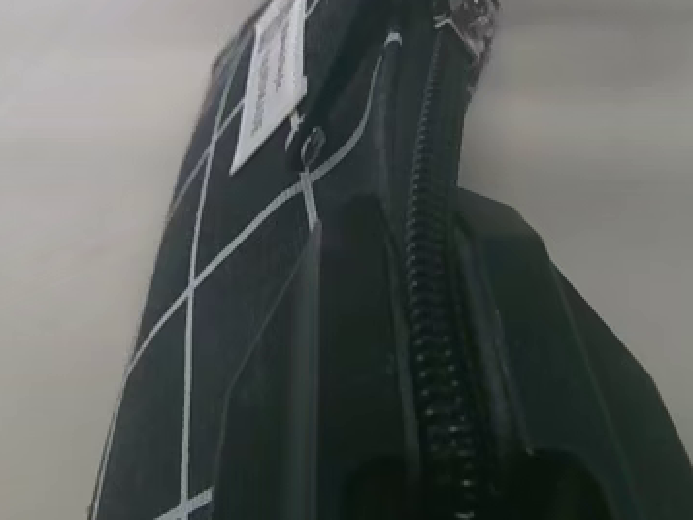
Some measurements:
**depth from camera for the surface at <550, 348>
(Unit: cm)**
Maybe 6.5 cm.

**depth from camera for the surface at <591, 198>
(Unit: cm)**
Maybe 18.1 cm.

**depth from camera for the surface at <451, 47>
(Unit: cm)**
Maybe 9.7 cm.

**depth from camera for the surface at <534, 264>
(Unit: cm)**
Maybe 7.1 cm.

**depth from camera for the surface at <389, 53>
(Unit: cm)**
Maybe 10.2 cm.

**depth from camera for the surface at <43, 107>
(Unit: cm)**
Maybe 31.0 cm.

